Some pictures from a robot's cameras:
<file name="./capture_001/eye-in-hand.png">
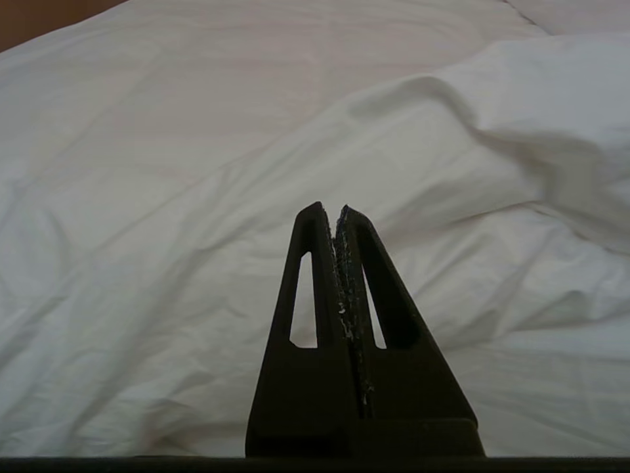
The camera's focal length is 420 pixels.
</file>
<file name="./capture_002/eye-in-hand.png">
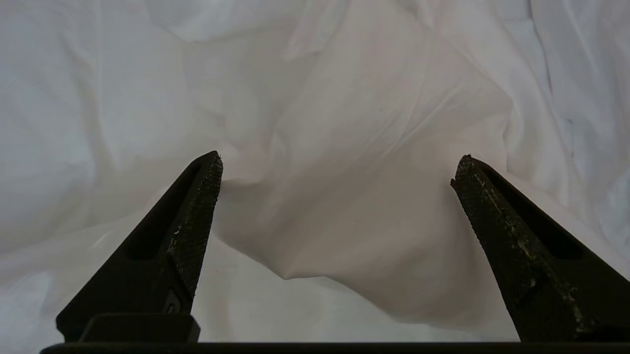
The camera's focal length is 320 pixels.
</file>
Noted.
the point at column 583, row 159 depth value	0.312 metres
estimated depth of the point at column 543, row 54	0.336 metres
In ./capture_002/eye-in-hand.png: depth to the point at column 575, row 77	0.321 metres
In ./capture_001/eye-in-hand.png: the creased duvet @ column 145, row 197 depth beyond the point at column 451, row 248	0.104 metres
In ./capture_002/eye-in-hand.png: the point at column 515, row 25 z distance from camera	0.339 metres
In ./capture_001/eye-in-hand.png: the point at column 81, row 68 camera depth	0.743 metres
